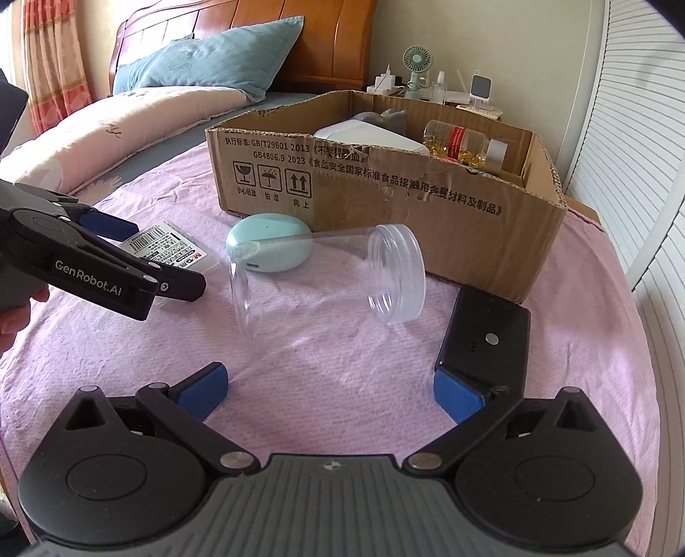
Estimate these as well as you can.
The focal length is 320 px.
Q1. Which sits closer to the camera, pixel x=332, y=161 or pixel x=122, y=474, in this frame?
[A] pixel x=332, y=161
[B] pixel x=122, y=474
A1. [B] pixel x=122, y=474

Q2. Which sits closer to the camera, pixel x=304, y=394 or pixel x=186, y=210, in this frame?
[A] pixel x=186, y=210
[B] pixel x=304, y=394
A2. [B] pixel x=304, y=394

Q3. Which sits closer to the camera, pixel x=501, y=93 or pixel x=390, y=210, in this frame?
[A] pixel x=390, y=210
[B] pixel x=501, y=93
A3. [A] pixel x=390, y=210

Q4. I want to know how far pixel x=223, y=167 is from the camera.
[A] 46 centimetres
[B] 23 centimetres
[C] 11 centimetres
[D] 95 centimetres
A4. [B] 23 centimetres

